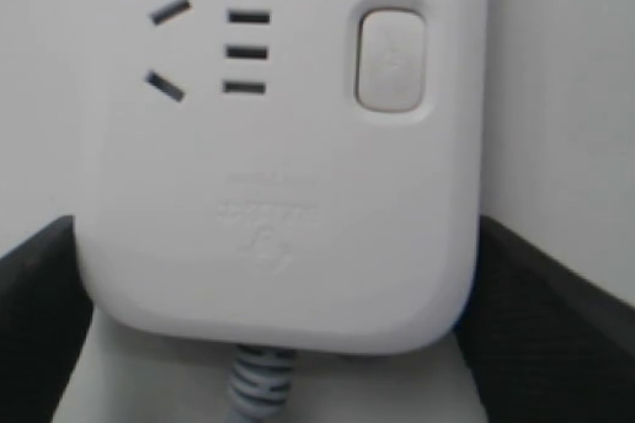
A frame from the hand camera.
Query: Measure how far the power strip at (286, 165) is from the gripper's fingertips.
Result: 0.030 m
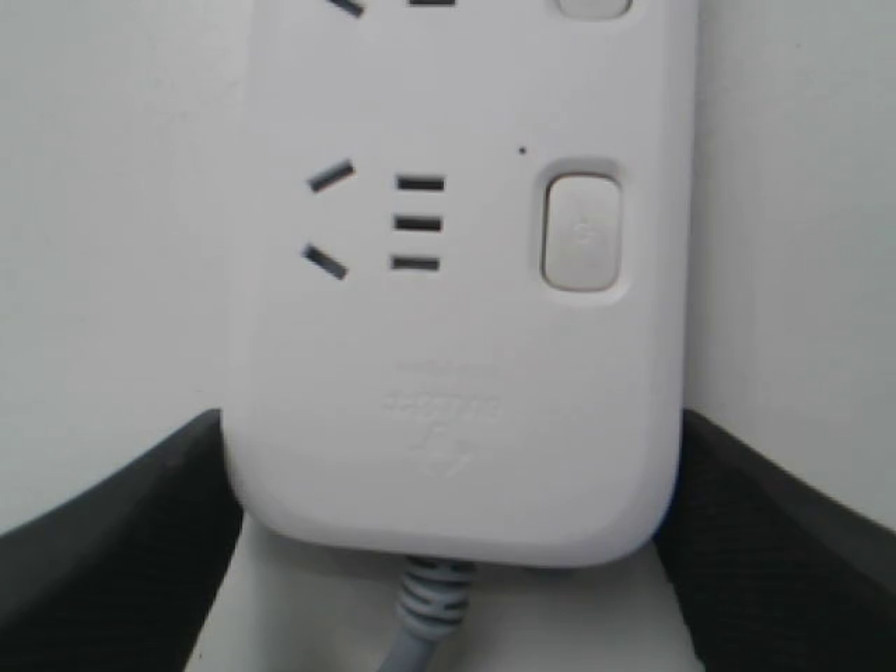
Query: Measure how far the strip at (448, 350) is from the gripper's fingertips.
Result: 0.030 m
